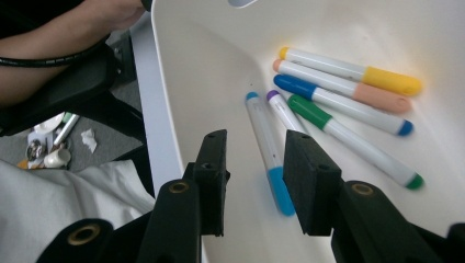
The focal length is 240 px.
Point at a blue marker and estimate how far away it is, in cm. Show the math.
Pixel: (253, 103)
Edge pixels: (251, 92), (288, 215)
Apparent size = √((288 − 251)² + (215 − 92)²) = 128 px
Physical size ≈ 13.0 cm
Distance from the camera = focal length × physical size / apparent size = 240 × 13.0 / 128 = 24.4 cm
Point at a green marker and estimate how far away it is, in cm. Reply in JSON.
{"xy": [403, 174], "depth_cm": 19.8}
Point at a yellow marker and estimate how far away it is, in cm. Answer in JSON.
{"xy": [388, 80], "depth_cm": 21.1}
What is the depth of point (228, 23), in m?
0.214
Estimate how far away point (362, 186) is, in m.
0.071
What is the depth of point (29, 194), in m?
0.339
